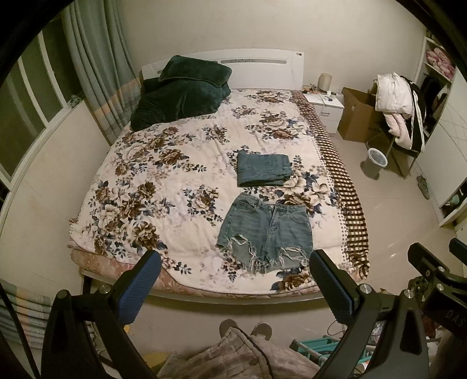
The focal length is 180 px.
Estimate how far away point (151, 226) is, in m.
0.835
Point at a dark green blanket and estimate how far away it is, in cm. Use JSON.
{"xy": [181, 90], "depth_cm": 130.2}
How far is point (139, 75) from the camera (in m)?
1.560
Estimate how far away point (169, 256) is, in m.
0.769
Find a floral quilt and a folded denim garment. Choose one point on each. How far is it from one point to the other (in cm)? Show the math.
Floral quilt: at (163, 181), depth ≈ 99.5 cm
Folded denim garment: at (263, 170), depth ≈ 93.1 cm
Offset across the image ≈ 57.1 cm
Depth offset = 99.5 − 93.1 = 6.4 cm
Total distance = √(offset across the image² + depth offset²) = √(57.1² + 6.4²) = 57.5 cm
